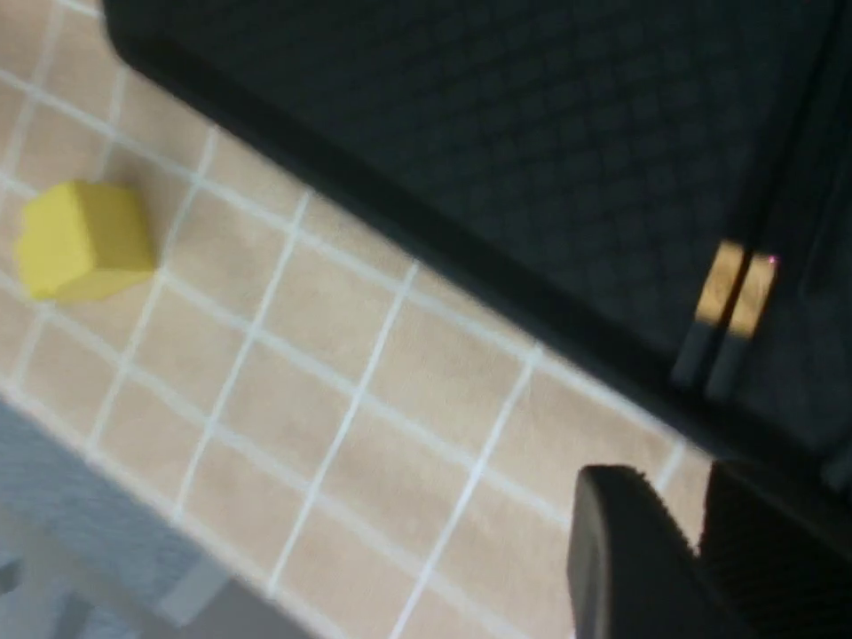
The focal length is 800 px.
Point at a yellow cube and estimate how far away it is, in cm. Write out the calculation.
Pixel: (85, 254)
Edges: (16, 254), (147, 228)
Size in the image = √((147 - 16)² + (254 - 228)²) = 134 px
Real size ≈ 5.0 cm
Distance from the camera = focal length · real size / size in the image = 800 · 5.0 / 134 = 29.9 cm
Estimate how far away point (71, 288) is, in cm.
30.7
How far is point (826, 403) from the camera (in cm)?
21.7
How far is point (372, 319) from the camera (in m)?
0.278
